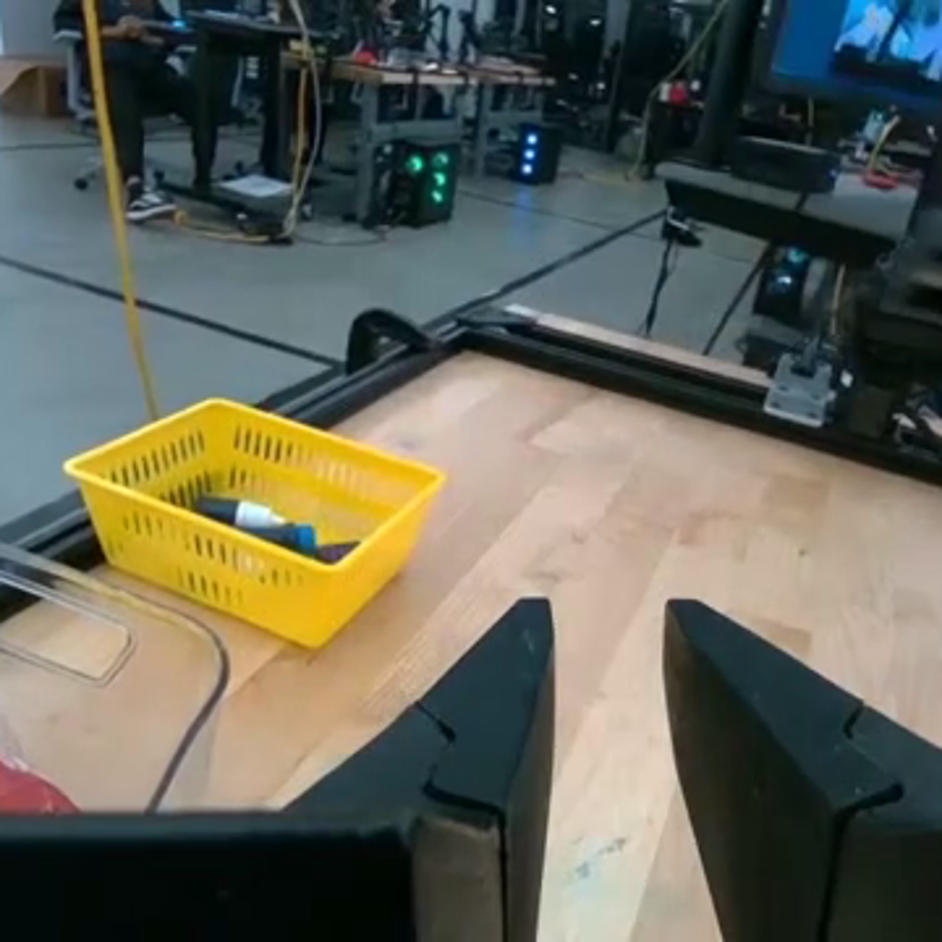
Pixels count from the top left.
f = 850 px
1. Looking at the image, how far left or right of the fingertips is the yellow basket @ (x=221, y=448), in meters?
0.187 meters to the left
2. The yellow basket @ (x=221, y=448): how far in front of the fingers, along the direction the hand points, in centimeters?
approximately 36.5 centimeters
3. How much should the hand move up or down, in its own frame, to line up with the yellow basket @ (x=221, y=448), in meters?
0.093 meters down
